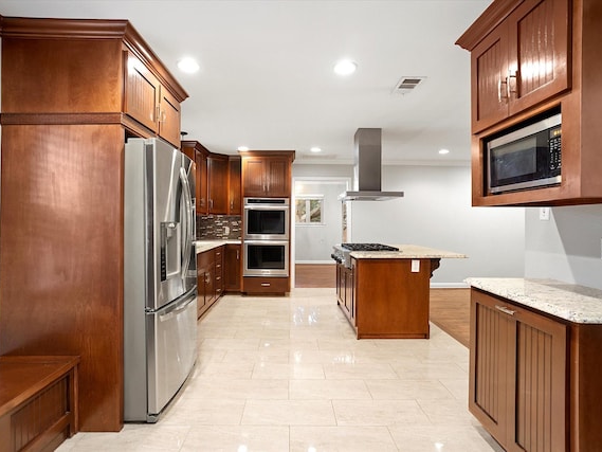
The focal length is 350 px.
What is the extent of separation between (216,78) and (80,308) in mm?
2019

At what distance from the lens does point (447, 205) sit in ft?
22.5

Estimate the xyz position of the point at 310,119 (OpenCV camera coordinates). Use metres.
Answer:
(0.11, -1.25, 4.11)

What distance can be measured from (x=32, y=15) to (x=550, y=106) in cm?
273

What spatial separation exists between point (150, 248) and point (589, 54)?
231 centimetres

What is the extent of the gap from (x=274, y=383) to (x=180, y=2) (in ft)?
8.57

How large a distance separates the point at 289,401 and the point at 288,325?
6.03 ft

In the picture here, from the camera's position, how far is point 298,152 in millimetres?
6105

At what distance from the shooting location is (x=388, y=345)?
361cm

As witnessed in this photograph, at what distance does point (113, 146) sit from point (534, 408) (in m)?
2.53

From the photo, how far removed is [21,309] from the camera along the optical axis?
206 cm

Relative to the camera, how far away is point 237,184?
620cm

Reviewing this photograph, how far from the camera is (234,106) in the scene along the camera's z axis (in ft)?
12.0

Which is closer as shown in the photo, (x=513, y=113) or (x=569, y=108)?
(x=569, y=108)

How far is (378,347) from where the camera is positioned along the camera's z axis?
3541mm

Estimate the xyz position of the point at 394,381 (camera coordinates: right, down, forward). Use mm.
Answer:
(732, 1226, 2785)

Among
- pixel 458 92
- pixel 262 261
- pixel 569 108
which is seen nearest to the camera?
pixel 569 108

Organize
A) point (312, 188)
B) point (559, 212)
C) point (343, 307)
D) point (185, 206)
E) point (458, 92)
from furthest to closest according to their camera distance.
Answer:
point (312, 188) > point (343, 307) > point (458, 92) > point (185, 206) > point (559, 212)

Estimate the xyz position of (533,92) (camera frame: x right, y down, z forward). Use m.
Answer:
(1.06, -0.61, 1.62)

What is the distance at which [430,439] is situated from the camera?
2.05m

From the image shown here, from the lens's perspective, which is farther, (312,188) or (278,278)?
(312,188)

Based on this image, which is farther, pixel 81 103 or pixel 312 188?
pixel 312 188

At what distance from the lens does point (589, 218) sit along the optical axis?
6.22 feet
